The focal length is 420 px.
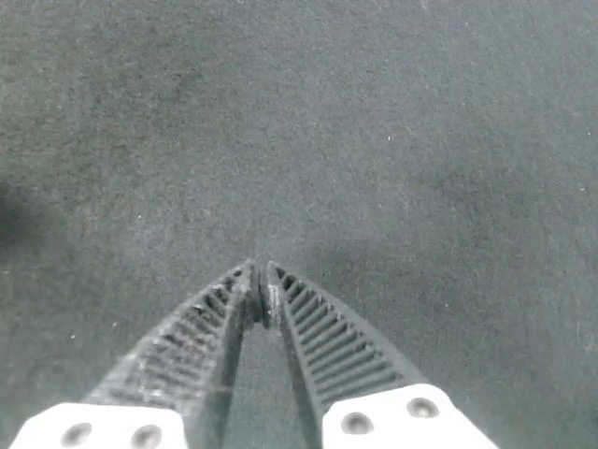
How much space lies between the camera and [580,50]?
235 millimetres

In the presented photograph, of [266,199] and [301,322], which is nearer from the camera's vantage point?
[301,322]

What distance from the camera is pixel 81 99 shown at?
0.187m

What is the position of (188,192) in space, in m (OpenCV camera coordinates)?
(-0.045, -0.011, 0.181)

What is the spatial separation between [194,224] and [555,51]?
0.702 feet

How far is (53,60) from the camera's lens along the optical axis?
19.1 cm

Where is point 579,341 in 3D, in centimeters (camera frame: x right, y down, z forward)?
(12.4, 5.3, 18.4)

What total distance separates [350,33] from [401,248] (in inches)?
4.45

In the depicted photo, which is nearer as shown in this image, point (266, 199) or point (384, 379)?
point (384, 379)

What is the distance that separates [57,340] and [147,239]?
0.048 meters

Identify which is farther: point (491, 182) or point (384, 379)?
point (491, 182)

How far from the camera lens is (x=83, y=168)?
17.8cm

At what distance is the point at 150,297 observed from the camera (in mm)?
166

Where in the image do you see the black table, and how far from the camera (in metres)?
(420, 141), 0.203 metres

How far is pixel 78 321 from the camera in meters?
0.161

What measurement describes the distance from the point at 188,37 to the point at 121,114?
5.0cm

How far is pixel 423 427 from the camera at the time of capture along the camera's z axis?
0.075 meters

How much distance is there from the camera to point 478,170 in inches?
7.98
